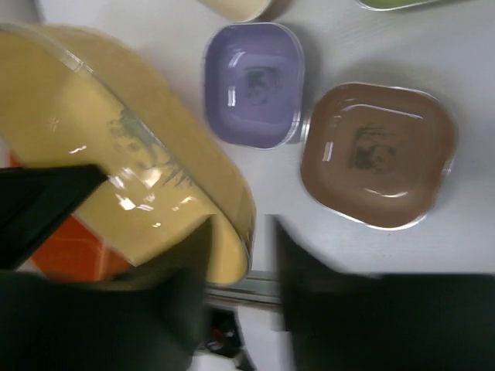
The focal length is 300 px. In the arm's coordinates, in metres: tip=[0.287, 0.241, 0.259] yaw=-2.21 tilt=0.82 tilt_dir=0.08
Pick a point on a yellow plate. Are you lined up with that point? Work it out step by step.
Yellow plate: at (131, 133)
Going straight down, the gripper lands at: (375, 151)
Gap right in the image ≈ -0.068 m
Gap up in the image ≈ 0.040 m
Image right, in the arm's axes = (cos(yaw), sin(yaw)) = (cos(-2.21), sin(-2.21)) = (-0.597, -0.803)
Image up, in the arm's axes = (-sin(yaw), cos(yaw)) = (0.803, -0.597)
Move = gap right × image right + gap up × image up = -0.068 × (-0.597, -0.803) + 0.040 × (0.803, -0.597) = (0.073, 0.031) m
New position = tip + move = (0.287, 0.241) + (0.073, 0.031) = (0.360, 0.272) m
Distance to move = √(0.073² + 0.031²) = 0.079 m
Lined up (within 0.02 m)? 0.079 ≥ 0.02, so no
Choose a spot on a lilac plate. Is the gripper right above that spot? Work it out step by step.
Lilac plate: at (255, 59)
Going straight down, the gripper lands at: (375, 151)
Gap right in the image ≈ -0.158 m
Gap up in the image ≈ 0.103 m
Image right, in the arm's axes = (cos(yaw), sin(yaw)) = (cos(-2.21), sin(-2.21)) = (-0.597, -0.803)
Image up, in the arm's axes = (-sin(yaw), cos(yaw)) = (0.803, -0.597)
Move = gap right × image right + gap up × image up = -0.158 × (-0.597, -0.803) + 0.103 × (0.803, -0.597) = (0.177, 0.065) m
New position = tip + move = (0.287, 0.241) + (0.177, 0.065) = (0.464, 0.306) m
Distance to move = √(0.177² + 0.065²) = 0.189 m
Lined up (within 0.02 m)? 0.189 ≥ 0.02, so no
